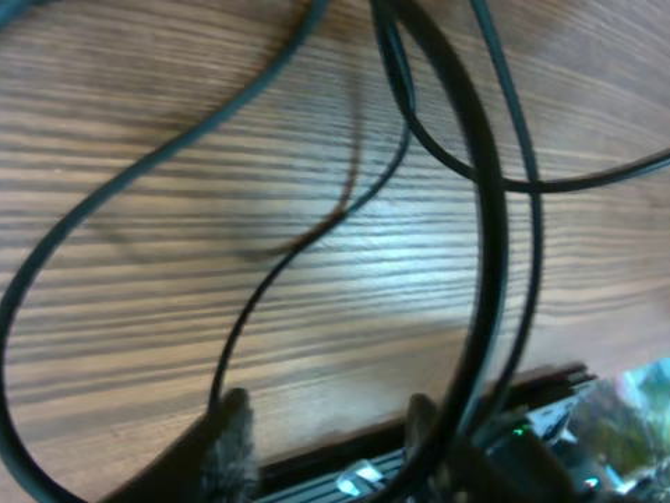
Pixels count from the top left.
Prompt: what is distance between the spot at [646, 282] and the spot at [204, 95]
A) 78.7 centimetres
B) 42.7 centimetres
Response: B

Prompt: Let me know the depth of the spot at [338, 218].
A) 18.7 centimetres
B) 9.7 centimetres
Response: A

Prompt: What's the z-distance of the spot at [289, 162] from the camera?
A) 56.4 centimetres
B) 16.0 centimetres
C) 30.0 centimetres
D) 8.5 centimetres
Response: B

